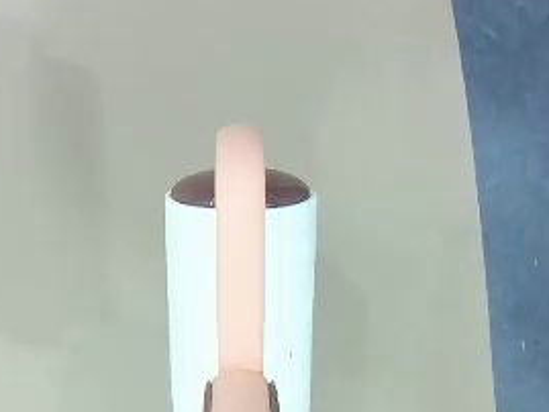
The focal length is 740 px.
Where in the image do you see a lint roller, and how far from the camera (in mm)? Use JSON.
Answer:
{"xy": [239, 335], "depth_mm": 165}

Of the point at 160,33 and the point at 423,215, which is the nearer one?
the point at 160,33

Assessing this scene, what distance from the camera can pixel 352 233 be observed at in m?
0.34

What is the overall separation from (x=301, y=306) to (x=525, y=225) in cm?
116.7

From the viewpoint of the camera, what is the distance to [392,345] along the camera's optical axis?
0.36m

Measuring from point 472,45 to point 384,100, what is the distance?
3.049 ft

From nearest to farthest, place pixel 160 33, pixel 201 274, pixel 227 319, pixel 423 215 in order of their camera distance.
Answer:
1. pixel 227 319
2. pixel 201 274
3. pixel 160 33
4. pixel 423 215

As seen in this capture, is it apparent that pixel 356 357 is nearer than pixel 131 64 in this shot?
No

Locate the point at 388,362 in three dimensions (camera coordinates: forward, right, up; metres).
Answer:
(0.362, 0.058, -0.078)

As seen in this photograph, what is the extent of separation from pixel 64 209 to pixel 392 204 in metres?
0.15

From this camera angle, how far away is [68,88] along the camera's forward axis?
30.4 cm

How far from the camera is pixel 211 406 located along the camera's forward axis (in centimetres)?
15.2

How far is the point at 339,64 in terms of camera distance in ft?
1.06

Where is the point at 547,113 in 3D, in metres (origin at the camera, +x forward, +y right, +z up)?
(1.242, 0.480, 0.173)

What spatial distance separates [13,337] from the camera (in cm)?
32.1

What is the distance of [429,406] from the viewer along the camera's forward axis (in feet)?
1.23

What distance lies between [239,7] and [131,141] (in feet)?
0.24

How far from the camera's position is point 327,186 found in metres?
0.34
